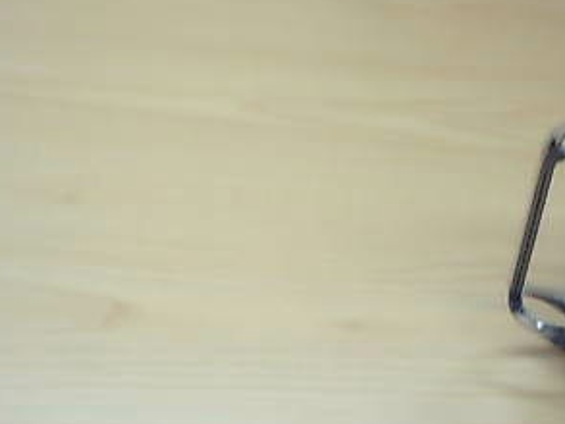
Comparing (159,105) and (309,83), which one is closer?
(159,105)

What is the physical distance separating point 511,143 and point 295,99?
0.126 m

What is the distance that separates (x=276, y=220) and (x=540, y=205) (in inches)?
5.45

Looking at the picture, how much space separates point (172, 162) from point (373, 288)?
13.0cm

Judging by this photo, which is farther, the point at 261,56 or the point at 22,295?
the point at 261,56

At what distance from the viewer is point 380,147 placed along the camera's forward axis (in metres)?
0.479

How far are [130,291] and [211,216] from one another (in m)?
0.066

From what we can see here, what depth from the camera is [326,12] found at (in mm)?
641

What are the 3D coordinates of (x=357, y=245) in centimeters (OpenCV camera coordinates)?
(3.4, 1.5, 39.9)

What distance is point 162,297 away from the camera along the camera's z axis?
35.1 centimetres

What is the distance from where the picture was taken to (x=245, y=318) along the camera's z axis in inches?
13.62

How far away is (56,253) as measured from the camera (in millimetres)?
367

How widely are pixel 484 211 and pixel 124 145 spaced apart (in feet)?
0.607

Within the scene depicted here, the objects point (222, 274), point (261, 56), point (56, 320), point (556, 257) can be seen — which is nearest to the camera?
point (56, 320)

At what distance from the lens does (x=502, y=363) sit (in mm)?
341

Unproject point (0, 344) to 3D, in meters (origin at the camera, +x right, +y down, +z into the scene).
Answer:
(-0.103, 0.048, 0.318)

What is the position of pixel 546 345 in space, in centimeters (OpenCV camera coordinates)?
(10.7, 5.4, 35.4)

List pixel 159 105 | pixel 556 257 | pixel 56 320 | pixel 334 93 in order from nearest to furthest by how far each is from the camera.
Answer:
pixel 56 320 < pixel 556 257 < pixel 159 105 < pixel 334 93

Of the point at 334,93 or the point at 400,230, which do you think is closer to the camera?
the point at 400,230

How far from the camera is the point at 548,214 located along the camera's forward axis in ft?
1.445

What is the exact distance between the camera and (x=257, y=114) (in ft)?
1.626

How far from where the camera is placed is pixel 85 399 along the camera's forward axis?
0.300 metres
